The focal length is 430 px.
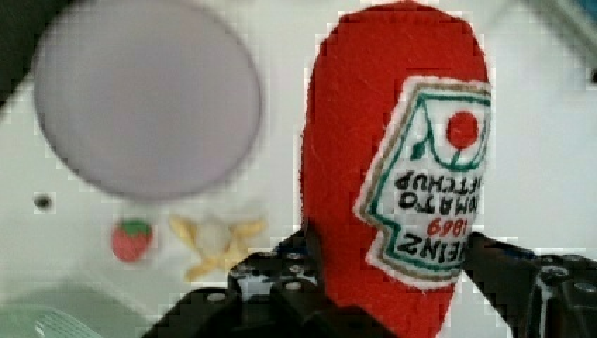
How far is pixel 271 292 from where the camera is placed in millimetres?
108

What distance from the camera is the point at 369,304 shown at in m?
0.14

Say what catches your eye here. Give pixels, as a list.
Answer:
- Ketchup (393, 141)
